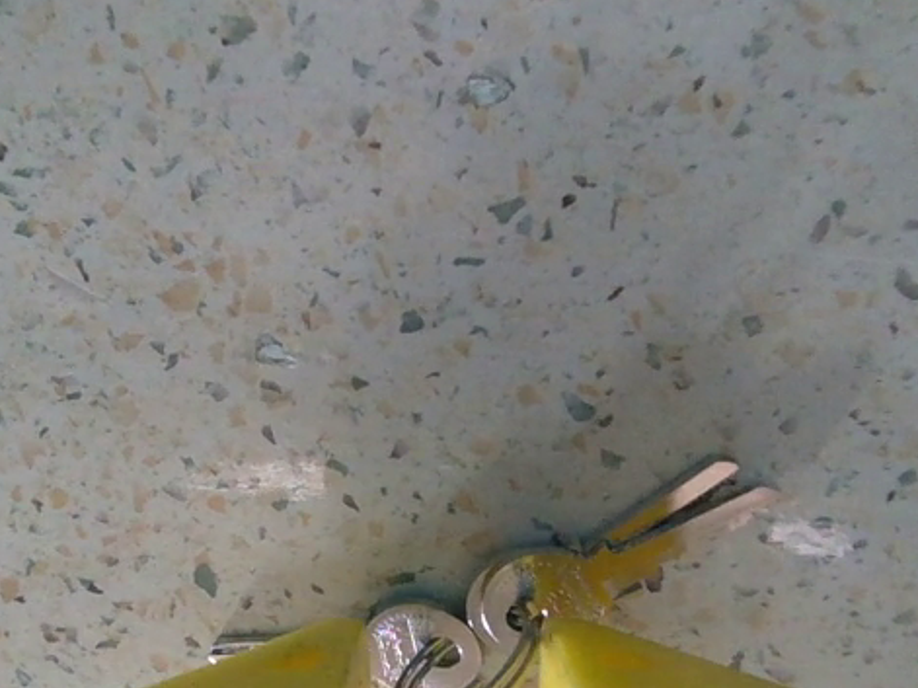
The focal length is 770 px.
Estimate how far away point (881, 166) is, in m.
0.081
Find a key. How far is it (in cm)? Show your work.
Pixel: (554, 581)
Edges: (473, 625), (766, 488)
Span in pixels = √((766 − 473)² + (625 − 488)²) = 323 px
Actual span ≈ 4.2 cm
Depth = focal length × actual span / span in pixels = 770 × 4.2 / 323 = 10.0 cm
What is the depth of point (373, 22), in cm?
8.6
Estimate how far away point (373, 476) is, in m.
0.100
